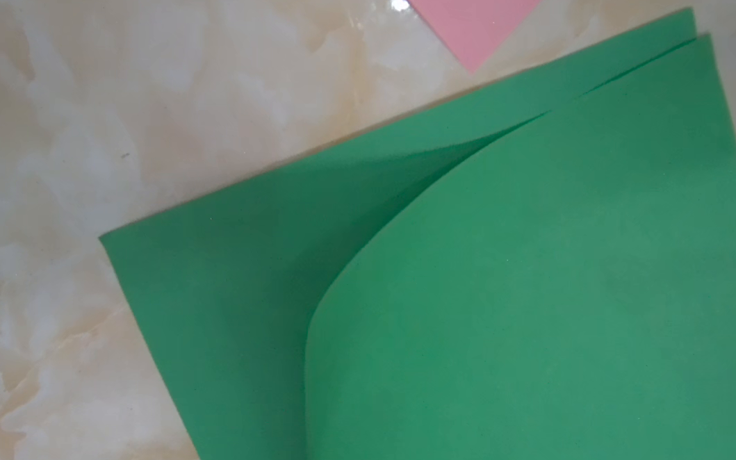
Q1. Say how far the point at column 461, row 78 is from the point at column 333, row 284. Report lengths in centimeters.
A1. 7.0 cm

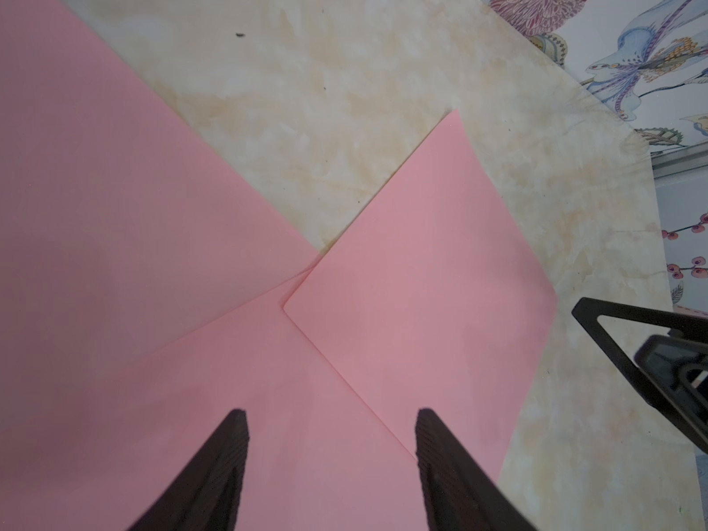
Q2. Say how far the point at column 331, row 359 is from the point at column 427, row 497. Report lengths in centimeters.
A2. 7.0 cm

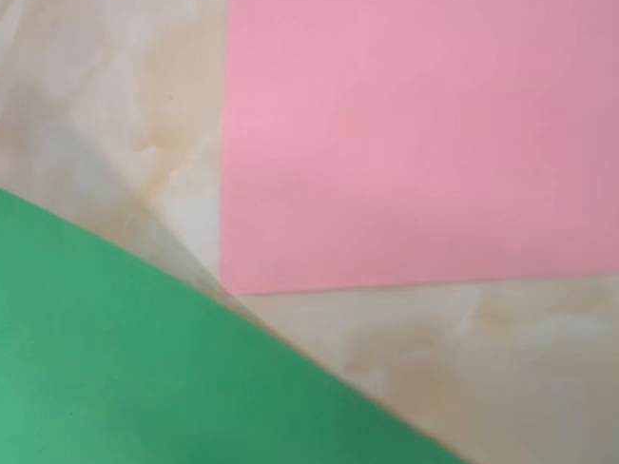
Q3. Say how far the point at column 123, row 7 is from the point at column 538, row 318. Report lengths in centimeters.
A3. 12.6 cm

